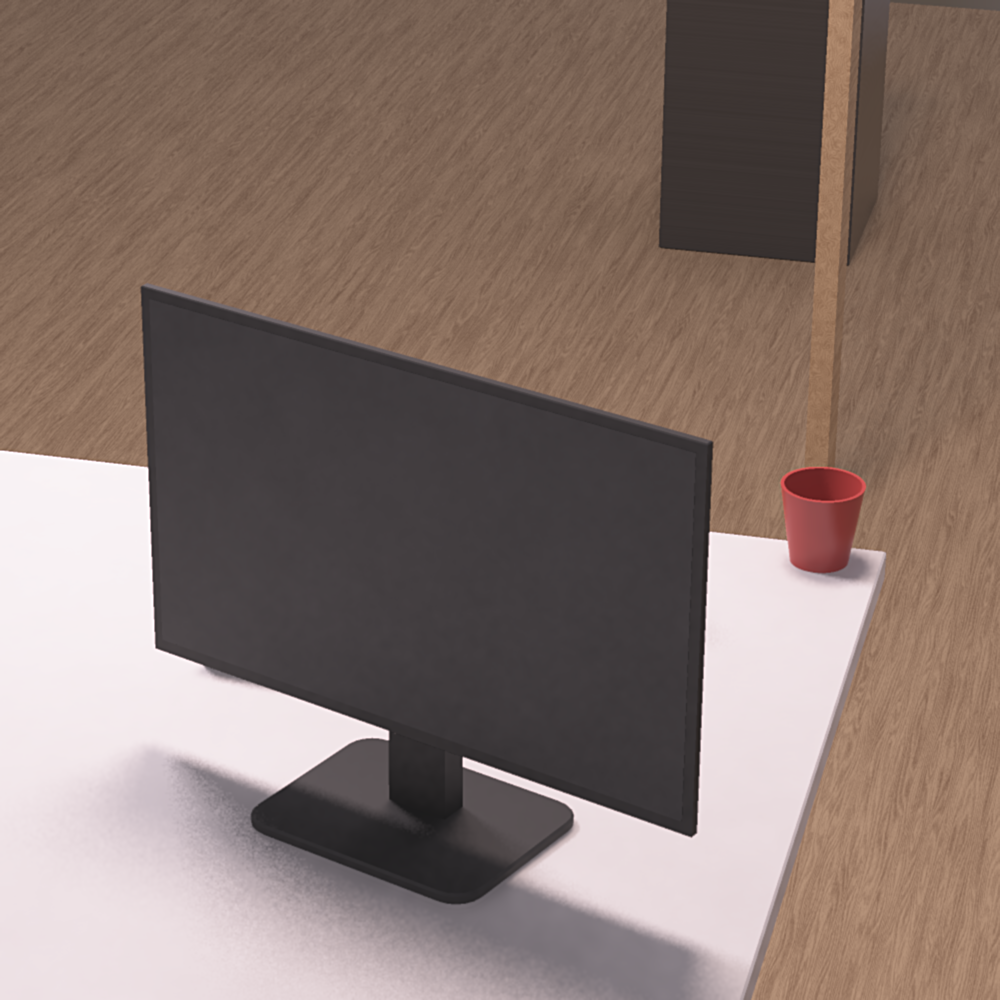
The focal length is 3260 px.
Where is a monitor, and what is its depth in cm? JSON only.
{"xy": [429, 588], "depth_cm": 249.1}
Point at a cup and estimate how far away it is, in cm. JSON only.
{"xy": [821, 516], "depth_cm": 297.4}
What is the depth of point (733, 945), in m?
2.440
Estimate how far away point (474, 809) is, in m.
2.597
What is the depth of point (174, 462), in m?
2.602
